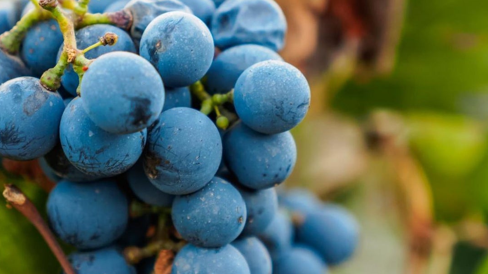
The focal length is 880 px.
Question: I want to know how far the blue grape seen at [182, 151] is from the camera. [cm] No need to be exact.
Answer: ~14cm

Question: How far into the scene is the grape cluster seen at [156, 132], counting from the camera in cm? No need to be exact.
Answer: ~15cm

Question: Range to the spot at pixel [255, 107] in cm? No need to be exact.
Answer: ~15cm

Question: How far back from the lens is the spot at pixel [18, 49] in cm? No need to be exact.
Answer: ~16cm

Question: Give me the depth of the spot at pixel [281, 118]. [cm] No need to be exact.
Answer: ~15cm

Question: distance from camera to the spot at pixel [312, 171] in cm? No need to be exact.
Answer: ~31cm

